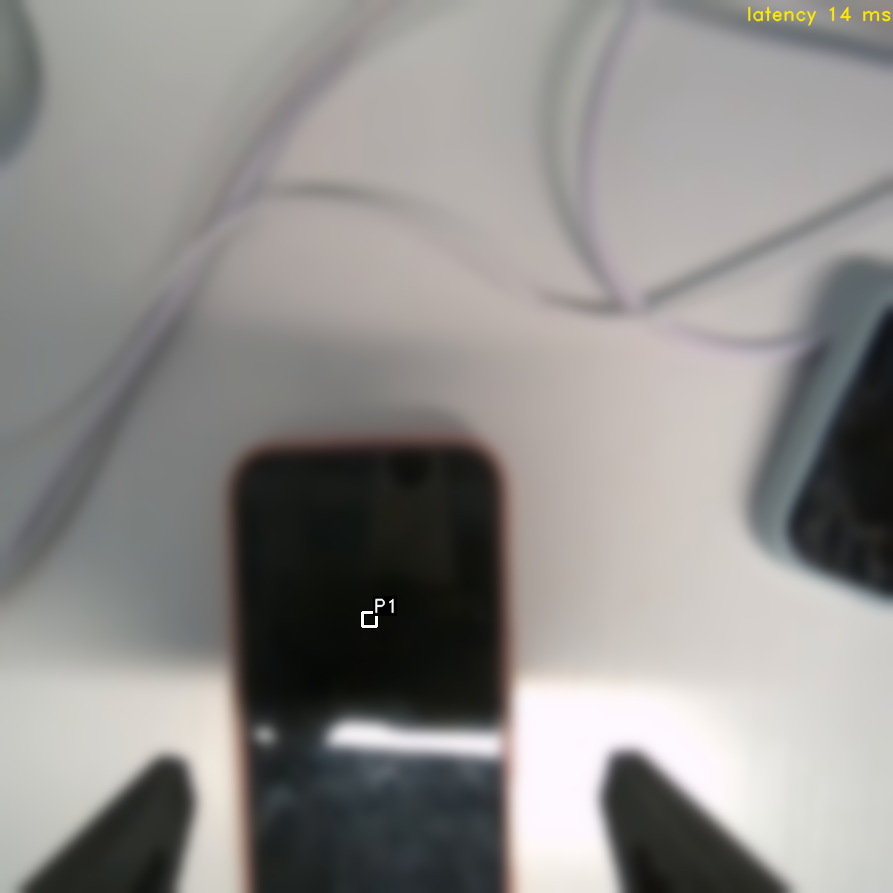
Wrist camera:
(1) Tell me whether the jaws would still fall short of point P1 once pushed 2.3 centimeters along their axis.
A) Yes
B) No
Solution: A) Yes
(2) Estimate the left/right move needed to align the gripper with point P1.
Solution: 0.8 centimeters left
